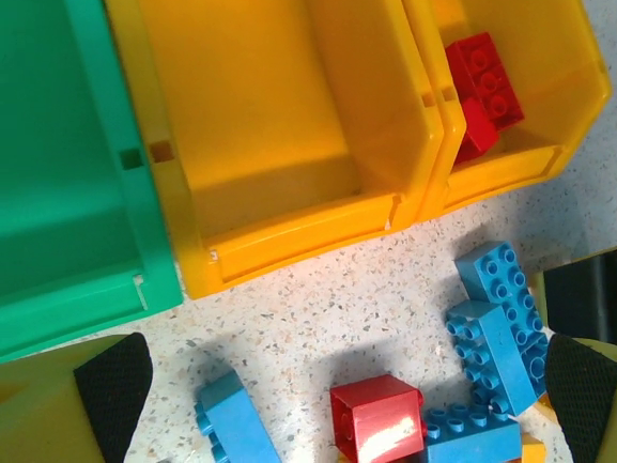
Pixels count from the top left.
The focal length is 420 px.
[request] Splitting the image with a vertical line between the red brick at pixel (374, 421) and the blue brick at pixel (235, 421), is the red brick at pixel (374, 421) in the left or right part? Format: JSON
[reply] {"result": "right"}
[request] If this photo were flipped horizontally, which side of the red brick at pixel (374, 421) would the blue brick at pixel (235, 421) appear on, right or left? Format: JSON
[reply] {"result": "right"}
